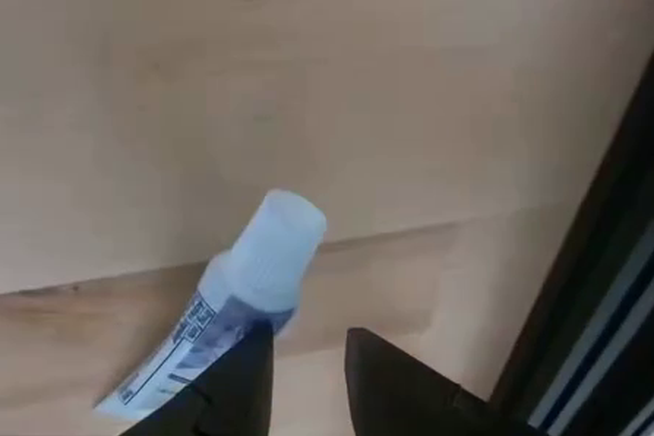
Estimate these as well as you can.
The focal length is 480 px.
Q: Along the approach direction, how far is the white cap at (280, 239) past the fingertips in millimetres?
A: 10 mm
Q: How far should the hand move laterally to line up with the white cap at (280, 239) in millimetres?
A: Left: 9 mm
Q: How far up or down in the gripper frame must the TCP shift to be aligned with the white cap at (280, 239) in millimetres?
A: Up: 22 mm
